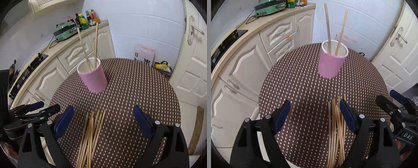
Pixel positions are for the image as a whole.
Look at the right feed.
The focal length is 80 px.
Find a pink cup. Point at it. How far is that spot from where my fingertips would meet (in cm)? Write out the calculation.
Where the fingertips would meet: at (314, 100), depth: about 13.1 cm
Pink cup: at (332, 62), depth: about 20.9 cm
Ahead = object depth - fingertip depth = 20.9 - 13.1 = 7.8 cm
Right of the fingertips: about 4.6 cm
Down from the fingertips: about -8.4 cm
Distance = sqrt(ahead^2 + right^2 + down^2) = sqrt(7.8^2 + 4.6^2 + (-8.4)^2) = 12.4 cm
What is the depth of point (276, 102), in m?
0.22
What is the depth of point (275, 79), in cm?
26.1
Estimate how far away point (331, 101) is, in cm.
24.1
